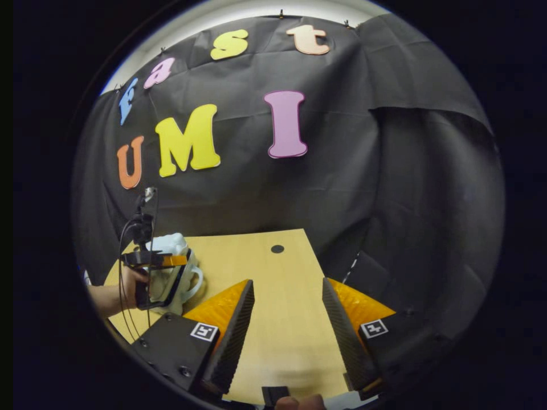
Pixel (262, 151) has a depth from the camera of 75.0cm.
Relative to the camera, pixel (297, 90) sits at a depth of 64.5cm.
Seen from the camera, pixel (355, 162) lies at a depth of 77.7cm.
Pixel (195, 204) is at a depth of 82.4cm.
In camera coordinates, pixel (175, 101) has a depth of 62.7cm.
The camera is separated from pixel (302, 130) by 71.8cm.
